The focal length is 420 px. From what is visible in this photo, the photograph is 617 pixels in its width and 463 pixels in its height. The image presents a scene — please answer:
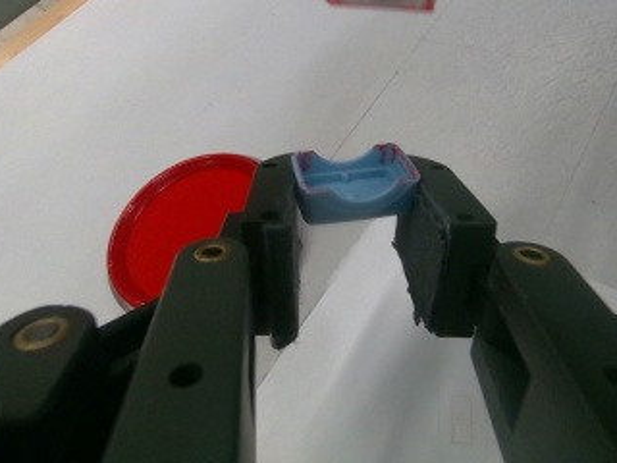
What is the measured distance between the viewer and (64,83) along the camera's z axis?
28.7 cm

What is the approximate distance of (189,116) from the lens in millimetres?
232

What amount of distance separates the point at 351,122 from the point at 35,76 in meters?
0.250

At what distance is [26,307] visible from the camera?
0.618 ft

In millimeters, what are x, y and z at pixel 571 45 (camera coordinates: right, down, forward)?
(122, -86, 188)

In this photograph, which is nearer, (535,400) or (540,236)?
(535,400)

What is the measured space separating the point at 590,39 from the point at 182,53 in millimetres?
228

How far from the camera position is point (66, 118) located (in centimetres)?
26.4

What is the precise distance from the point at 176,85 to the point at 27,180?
0.099 m

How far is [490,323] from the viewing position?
78 mm

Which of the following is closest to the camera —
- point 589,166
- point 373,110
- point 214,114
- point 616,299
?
point 616,299

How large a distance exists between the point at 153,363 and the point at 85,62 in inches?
12.17

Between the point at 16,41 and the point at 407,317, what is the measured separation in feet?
1.459

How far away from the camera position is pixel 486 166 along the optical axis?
165mm

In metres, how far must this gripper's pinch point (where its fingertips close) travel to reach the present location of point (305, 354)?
0.060

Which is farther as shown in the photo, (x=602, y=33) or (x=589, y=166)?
(x=602, y=33)

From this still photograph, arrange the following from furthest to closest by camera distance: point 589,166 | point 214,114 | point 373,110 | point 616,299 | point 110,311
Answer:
point 214,114 > point 373,110 > point 110,311 > point 589,166 > point 616,299

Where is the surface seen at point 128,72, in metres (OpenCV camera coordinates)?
(-0.117, -0.104, 0.274)

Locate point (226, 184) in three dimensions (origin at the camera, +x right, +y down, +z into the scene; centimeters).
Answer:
(-3.5, -2.0, 17.9)

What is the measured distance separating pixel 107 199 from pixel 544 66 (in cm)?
21.8

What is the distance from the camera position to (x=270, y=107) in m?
0.219

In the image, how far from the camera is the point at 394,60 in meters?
0.213

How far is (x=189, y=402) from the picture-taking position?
1.93 inches

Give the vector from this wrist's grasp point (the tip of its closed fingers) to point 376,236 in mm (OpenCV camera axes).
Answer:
(19, 6, 53)

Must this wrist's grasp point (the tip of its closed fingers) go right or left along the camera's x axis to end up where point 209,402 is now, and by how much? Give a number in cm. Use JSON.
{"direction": "left", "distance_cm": 1.9}

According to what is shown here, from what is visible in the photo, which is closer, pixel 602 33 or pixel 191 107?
pixel 602 33

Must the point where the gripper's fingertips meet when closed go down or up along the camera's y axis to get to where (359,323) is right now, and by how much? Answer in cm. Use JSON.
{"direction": "down", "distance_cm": 3.6}
